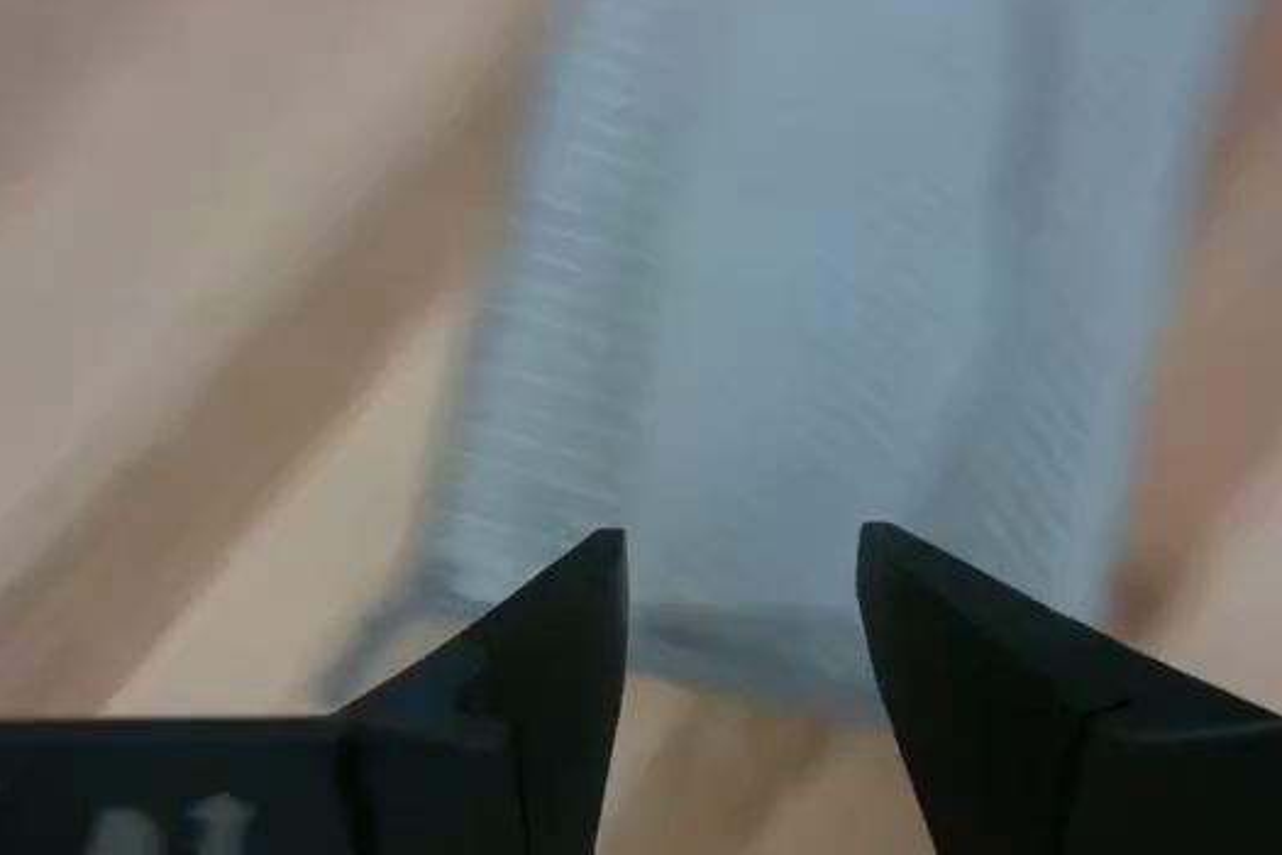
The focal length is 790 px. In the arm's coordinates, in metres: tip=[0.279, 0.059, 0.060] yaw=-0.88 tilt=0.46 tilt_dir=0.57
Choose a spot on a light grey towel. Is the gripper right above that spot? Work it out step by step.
Light grey towel: at (824, 301)
Where the gripper would land: (694, 542)
Error right in the picture ≈ 0.030 m
Error up in the picture ≈ 0.055 m
Picture right, in the arm's axes = (cos(yaw), sin(yaw)) = (cos(-0.88), sin(-0.88)) = (0.637, -0.771)
Picture up, in the arm's axes = (-sin(yaw), cos(yaw)) = (0.771, 0.637)
Move = error right × picture right + error up × picture up = 0.030 × (0.637, -0.771) + 0.055 × (0.771, 0.637) = (0.062, 0.012) m
Goal = tip + move = (0.279, 0.059) + (0.062, 0.012) = (0.341, 0.071) m
Distance to move = √(0.062² + 0.012²) = 0.063 m
Lined up (within 0.02 m)? 0.063 ≥ 0.02, so no
